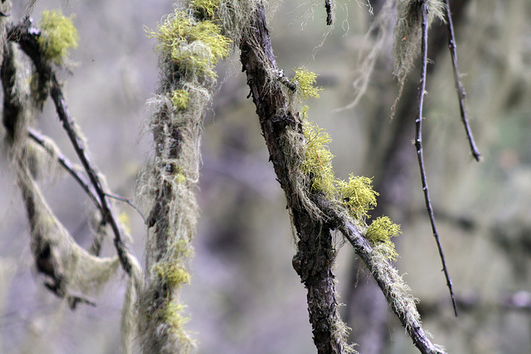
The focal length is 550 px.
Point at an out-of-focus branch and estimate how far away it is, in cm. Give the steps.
Location: (65, 164)
Endpoints: (29, 127), (100, 208)
Size in pixels = √((100 − 29)² + (208 − 127)²) = 108 px
Real size ≈ 12.7 cm
Distance = focal length × real size / size in pixels = 550 × 12.7 / 108 = 64.7 cm
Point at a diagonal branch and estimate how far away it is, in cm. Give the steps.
Location: (75, 138)
Endpoints: (20, 23), (134, 274)
Size in pixels = √((134 − 20)² + (274 − 23)²) = 276 px
Real size ≈ 29.2 cm
Distance = focal length × real size / size in pixels = 550 × 29.2 / 276 = 58.2 cm
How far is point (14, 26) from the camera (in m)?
0.54
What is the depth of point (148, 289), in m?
0.42
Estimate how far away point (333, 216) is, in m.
0.45
